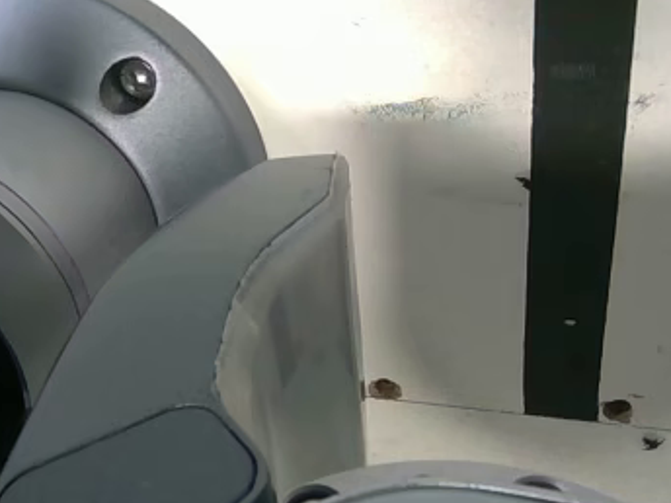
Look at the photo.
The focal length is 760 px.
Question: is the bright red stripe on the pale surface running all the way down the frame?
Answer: The stripe is black, not red, and it ends before the bottom of the frame.

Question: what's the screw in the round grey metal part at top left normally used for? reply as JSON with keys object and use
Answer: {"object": "screw", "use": "fastening parts together"}

Question: What's the z-distance of the strip at pixel (582, 114) from the camera in mm?
Answer: Approximately 164 millimetres.

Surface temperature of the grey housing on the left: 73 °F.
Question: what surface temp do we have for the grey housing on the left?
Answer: The grey housing's surface temperature is 73 °F.

Question: Based on this photo, what's the distance between the strip at pixel (582, 114) and the spot at pixel (435, 433) in mm?
Answer: Somewhere around 109 millimetres.

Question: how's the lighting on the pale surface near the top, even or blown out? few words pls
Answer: Blown out near the top

Question: Which object has the greater depth, the spot at pixel (547, 12) or the spot at pixel (634, 279)?
Answer: The spot at pixel (634, 279).

